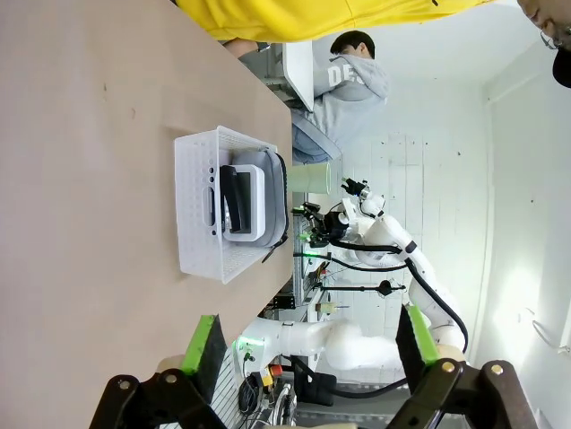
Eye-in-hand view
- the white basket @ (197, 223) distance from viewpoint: 0.43 m
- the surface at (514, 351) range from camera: 2.29 m
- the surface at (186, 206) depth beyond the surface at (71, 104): 0.18 m
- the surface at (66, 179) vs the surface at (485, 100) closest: The surface at (66, 179)
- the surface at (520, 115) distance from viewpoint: 2.31 m
